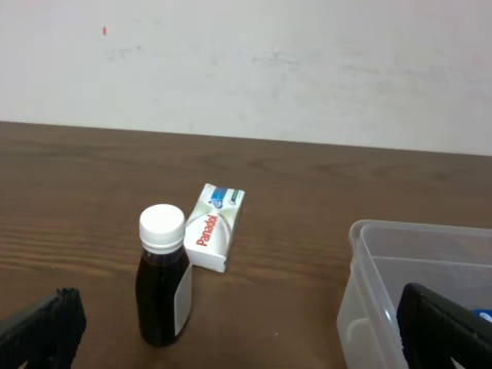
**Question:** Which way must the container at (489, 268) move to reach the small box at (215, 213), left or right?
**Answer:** left

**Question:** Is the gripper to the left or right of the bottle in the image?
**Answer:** right

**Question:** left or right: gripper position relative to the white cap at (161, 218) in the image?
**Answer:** right

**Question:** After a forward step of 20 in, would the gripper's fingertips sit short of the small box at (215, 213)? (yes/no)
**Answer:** no

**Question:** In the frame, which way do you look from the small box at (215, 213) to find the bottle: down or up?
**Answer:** down

